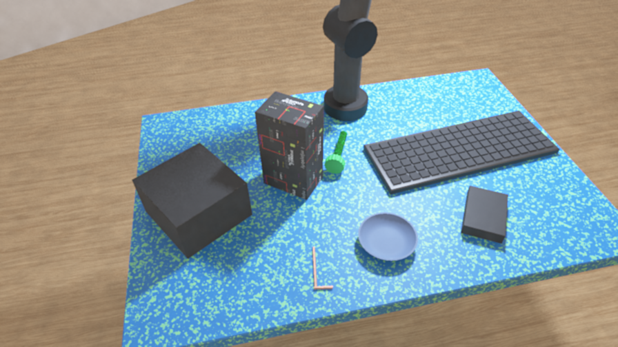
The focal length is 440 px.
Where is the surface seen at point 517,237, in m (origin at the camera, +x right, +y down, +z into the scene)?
(0.344, 0.106, 0.725)

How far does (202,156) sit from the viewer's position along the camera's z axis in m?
0.751

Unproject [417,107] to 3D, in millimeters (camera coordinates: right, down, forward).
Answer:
(241, -148, 975)

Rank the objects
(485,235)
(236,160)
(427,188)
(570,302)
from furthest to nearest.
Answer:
(570,302) > (236,160) > (427,188) > (485,235)

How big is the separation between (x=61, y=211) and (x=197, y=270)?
1163 mm

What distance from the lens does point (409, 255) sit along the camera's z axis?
2.238 ft

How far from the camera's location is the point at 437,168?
2.684ft

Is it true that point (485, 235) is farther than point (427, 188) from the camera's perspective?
No

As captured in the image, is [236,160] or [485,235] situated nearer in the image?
[485,235]

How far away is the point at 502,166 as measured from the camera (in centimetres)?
83.7

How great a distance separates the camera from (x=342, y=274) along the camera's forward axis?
681mm

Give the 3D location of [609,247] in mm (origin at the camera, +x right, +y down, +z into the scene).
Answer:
(484, 119, 709)

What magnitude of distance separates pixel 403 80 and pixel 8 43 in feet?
7.403

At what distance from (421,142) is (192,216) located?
0.465 metres

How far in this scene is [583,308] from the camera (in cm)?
130.4

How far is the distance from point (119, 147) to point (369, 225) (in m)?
1.430

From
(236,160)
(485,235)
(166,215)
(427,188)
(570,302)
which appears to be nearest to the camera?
(166,215)

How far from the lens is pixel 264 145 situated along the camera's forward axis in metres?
0.743

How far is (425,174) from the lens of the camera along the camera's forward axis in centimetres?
80.6

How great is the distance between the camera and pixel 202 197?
68.6cm

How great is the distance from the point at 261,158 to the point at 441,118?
418 mm

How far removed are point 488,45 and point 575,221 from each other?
73.49 inches

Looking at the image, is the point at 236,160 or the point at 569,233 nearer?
the point at 569,233
